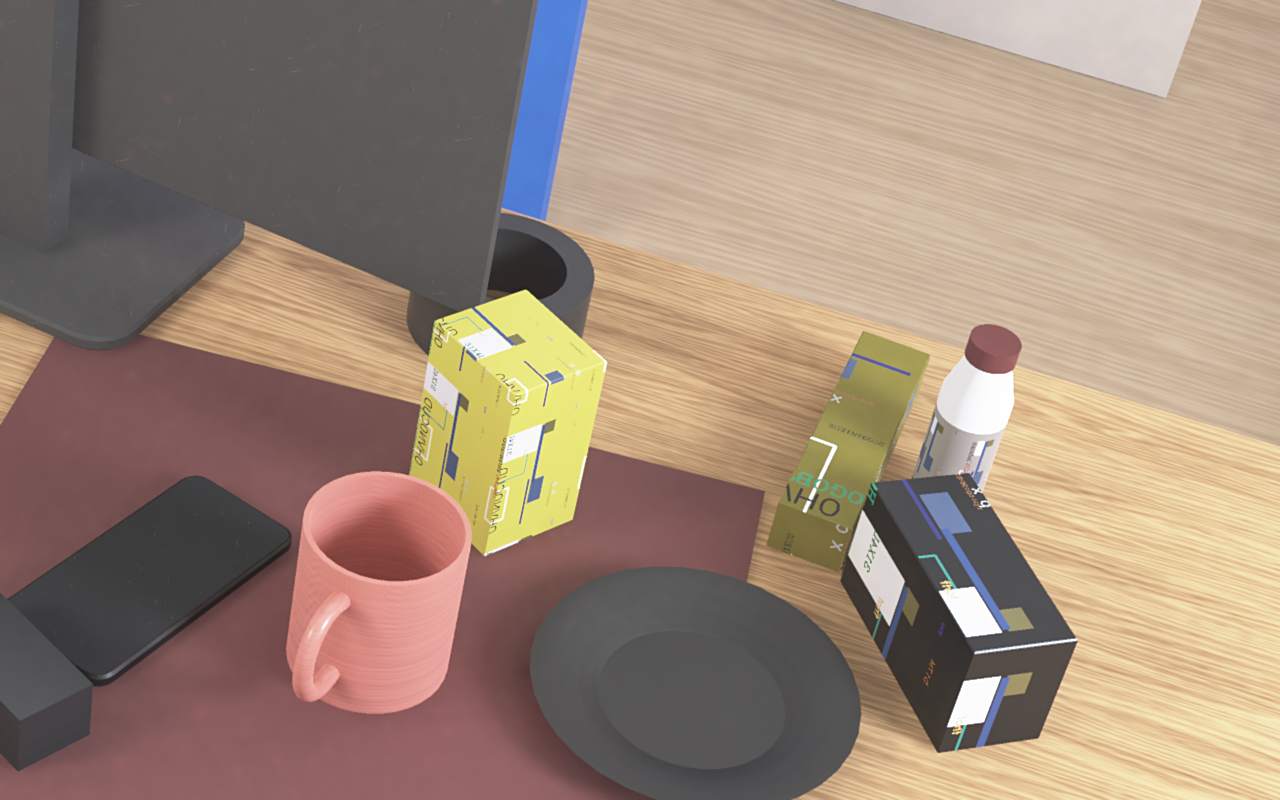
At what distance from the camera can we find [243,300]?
1529mm

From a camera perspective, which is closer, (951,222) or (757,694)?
(757,694)

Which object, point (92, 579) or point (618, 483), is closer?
point (92, 579)

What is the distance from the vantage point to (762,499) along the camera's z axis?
146.8 centimetres

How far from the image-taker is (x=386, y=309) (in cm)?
154.8

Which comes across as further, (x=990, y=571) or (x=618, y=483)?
(x=618, y=483)

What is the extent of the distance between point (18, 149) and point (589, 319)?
364 millimetres

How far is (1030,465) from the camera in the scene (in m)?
1.544

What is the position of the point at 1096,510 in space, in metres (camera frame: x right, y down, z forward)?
(0.278, 0.067, 1.521)

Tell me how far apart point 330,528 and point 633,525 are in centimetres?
20.8

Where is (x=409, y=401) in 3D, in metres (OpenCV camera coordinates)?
(-0.137, 0.001, 1.482)

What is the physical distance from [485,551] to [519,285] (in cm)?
25.1

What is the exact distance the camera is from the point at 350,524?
1300 millimetres

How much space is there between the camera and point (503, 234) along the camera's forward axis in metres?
1.557

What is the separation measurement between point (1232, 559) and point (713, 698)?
1.220ft

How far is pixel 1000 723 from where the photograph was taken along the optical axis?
4.375 feet

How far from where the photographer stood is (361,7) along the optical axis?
135.1 cm
